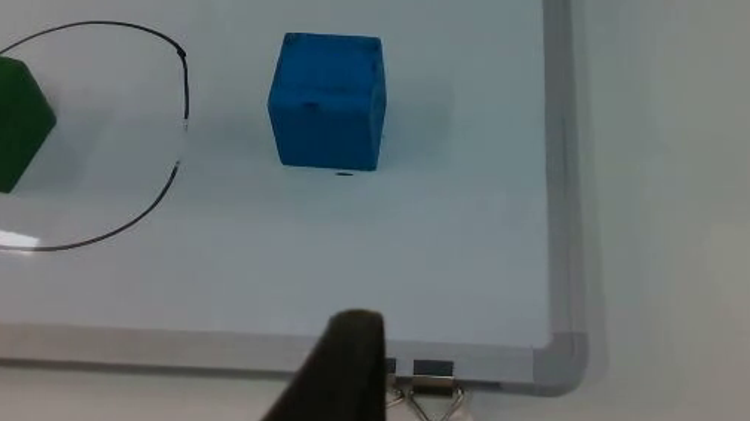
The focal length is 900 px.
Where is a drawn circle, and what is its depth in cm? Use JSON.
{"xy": [106, 167], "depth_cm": 47.1}
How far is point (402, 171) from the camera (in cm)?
46.2
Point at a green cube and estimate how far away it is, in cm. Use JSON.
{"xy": [0, 112], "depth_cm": 44.2}
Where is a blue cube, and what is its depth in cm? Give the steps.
Pixel: (328, 90)
Edge pixels: (322, 168), (331, 34)
Size in pixels = √((331 - 322)² + (168 - 34)²) = 134 px
Physical size ≈ 6.8 cm
Distance = focal length · physical size / size in pixels = 900 · 6.8 / 134 = 45.7 cm
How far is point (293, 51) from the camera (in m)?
0.446
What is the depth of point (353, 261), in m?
0.430
